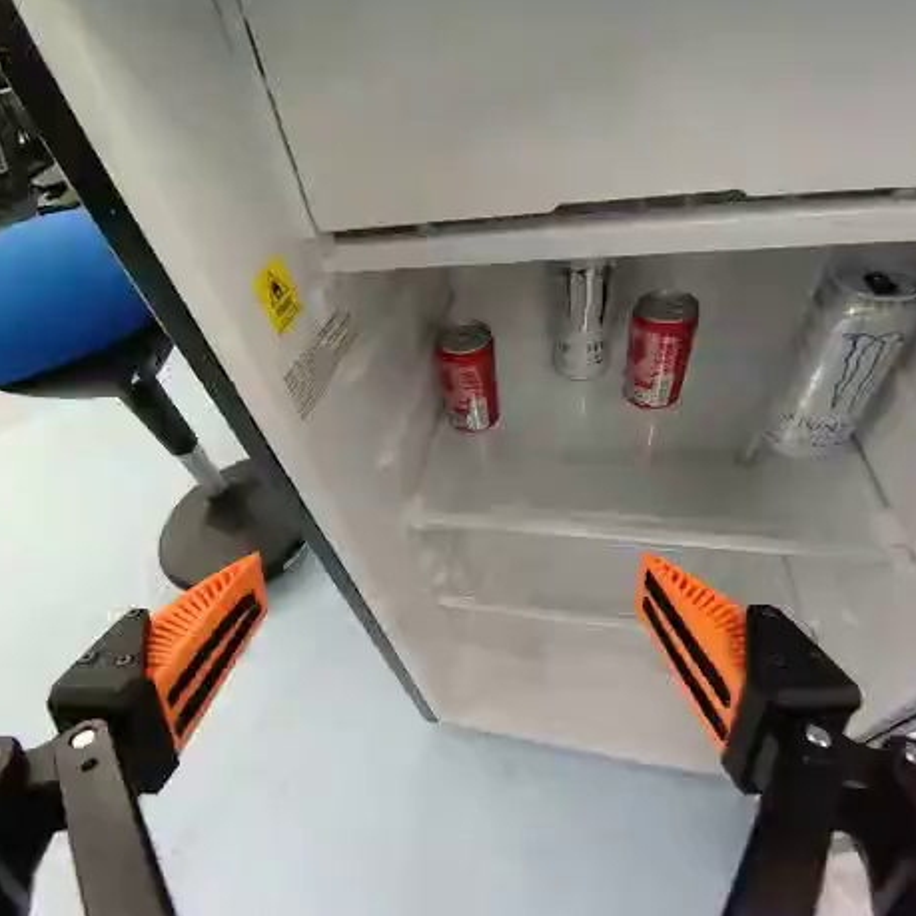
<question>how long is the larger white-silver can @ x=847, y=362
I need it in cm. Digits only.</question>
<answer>14.7</answer>
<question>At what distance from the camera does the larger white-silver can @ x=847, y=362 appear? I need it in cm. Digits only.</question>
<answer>33.8</answer>
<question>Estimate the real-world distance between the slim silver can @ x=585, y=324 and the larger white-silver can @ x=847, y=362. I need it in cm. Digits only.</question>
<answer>21.4</answer>
